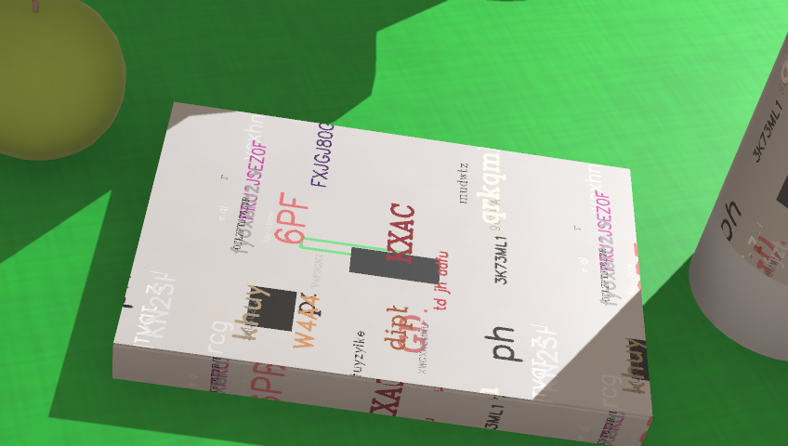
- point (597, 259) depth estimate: 589 mm.
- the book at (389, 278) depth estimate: 565 mm.
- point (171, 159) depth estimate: 594 mm.
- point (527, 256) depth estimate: 585 mm.
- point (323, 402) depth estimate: 539 mm.
